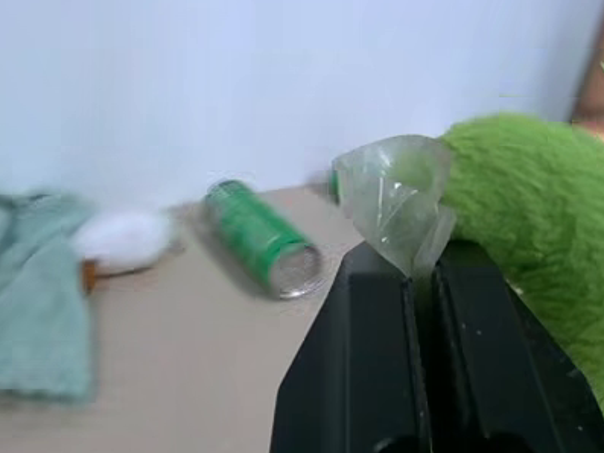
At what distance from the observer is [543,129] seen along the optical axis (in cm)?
9.5

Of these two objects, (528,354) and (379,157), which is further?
(379,157)

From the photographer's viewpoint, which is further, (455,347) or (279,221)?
(279,221)

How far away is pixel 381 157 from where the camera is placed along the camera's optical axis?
0.301ft

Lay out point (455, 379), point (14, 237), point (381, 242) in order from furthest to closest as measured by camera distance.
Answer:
point (14, 237)
point (381, 242)
point (455, 379)

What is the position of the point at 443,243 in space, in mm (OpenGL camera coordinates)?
(19, -2, -80)

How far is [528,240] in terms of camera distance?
0.089 m

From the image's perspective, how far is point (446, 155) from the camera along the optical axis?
8.8 cm

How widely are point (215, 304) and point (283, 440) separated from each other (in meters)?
0.433

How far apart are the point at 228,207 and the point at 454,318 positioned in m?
0.483

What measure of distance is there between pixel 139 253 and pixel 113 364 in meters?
0.114

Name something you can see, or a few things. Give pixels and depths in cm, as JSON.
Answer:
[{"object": "fuzzy plush", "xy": [559, 236], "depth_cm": 8.8}]

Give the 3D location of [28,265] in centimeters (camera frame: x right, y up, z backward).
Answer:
(-20.0, -2.9, -45.7)

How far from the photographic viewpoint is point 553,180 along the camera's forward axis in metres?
0.089

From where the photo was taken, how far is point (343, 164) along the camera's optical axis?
0.097 m

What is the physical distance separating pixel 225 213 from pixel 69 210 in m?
0.130

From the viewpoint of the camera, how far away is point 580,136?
9.6cm

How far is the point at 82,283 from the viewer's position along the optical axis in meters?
0.457
